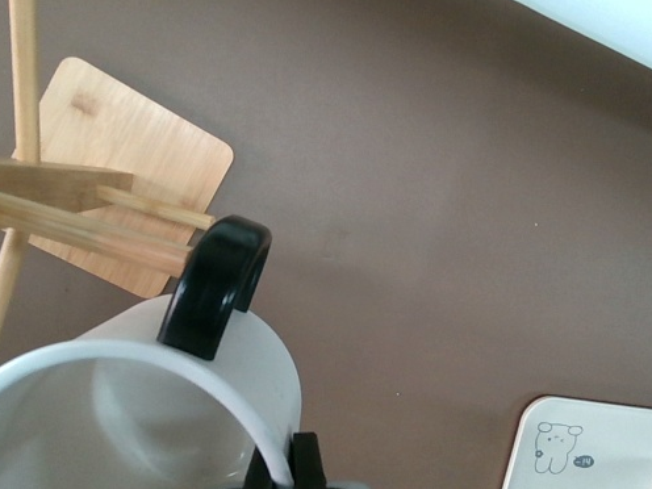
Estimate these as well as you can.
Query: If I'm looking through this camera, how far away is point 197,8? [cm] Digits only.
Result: 45.1
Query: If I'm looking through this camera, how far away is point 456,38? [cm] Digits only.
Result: 49.9
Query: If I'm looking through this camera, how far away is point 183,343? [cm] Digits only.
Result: 12.9
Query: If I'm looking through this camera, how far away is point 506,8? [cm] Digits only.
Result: 50.5
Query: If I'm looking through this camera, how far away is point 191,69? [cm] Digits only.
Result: 45.6
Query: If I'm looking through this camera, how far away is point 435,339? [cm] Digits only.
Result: 53.3
